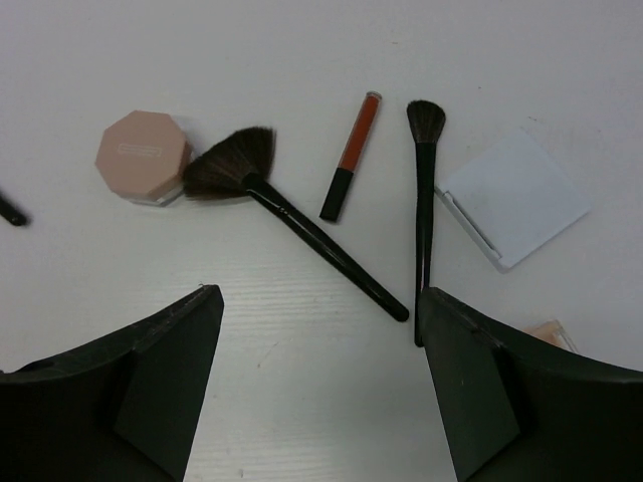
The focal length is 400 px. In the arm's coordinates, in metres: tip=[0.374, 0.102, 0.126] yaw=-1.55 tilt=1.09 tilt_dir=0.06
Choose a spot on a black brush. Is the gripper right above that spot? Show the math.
Black brush: at (233, 170)
Going straight down, the gripper lands at: (334, 312)
Error right in the image ≈ -0.070 m
Error up in the image ≈ 0.100 m
Image right, in the arm's axes = (cos(yaw), sin(yaw)) = (cos(-1.55), sin(-1.55)) = (0.021, -1.000)
Image up, in the arm's axes = (-sin(yaw), cos(yaw)) = (1.000, 0.021)
Move = error right × image right + error up × image up = -0.070 × (0.021, -1.000) + 0.100 × (1.000, 0.021) = (0.099, 0.072) m
Target = tip + move = (0.374, 0.102) + (0.099, 0.072) = (0.473, 0.174) m
Distance to move = √(0.099² + 0.072²) = 0.122 m
Lined up (within 0.02 m)? 0.122 ≥ 0.02, so no
